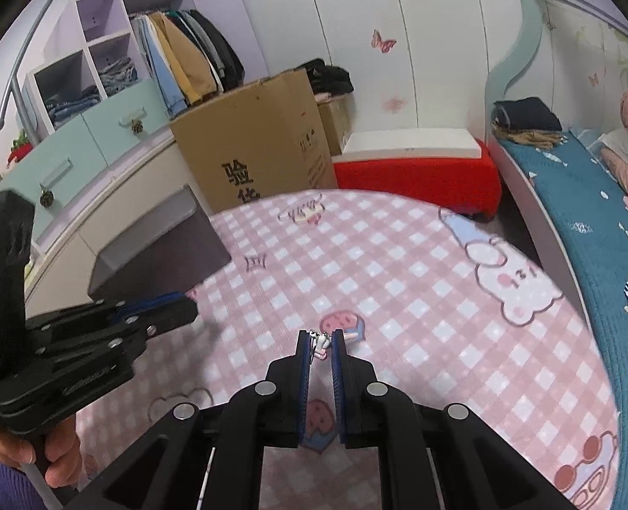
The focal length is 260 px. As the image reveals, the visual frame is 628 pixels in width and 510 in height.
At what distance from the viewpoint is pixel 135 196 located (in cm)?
72.2

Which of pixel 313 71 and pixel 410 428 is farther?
pixel 313 71

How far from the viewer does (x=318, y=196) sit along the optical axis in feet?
0.97

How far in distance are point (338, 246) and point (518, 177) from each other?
0.97 metres

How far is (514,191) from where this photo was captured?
0.82m

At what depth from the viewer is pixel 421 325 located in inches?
6.08

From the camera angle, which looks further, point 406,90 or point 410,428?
point 406,90

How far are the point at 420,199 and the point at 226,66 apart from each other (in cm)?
115.4

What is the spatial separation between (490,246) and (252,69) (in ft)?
4.79

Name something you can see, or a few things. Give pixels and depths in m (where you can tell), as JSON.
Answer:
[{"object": "round table", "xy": [448, 327], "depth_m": 0.147}, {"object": "tin", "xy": [157, 259], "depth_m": 0.210}, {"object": "red bench", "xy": [418, 173], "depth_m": 1.055}, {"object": "small pink charm", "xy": [320, 347], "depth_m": 0.125}, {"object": "cardboard box", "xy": [256, 143], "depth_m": 0.768}, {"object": "bed", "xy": [597, 224]}]

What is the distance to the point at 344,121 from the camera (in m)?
1.22

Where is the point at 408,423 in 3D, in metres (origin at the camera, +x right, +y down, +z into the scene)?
(0.026, 0.046, 0.058)

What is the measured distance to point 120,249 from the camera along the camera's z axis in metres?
0.26

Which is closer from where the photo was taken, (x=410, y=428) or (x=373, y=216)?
(x=410, y=428)

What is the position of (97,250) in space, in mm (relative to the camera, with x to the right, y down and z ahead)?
(-650, -26, 595)

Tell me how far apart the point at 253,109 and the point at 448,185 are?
2.830ft

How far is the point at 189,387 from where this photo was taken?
164 millimetres

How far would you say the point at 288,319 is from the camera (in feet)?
0.61
